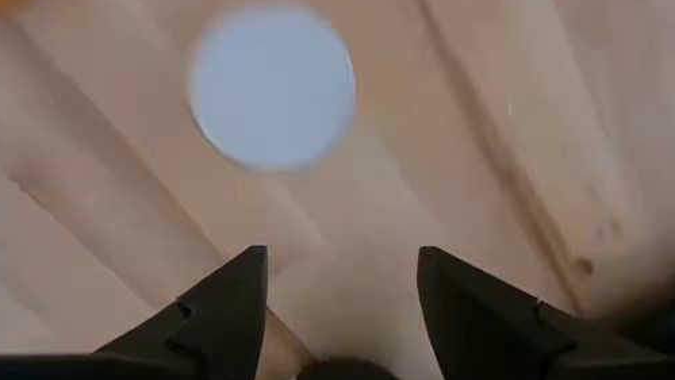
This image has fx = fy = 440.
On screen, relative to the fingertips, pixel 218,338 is lower.
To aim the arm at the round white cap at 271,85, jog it 20 mm to the left and 40 mm up.
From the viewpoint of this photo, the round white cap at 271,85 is 118 mm away.
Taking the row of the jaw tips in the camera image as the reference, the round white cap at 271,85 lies above it.
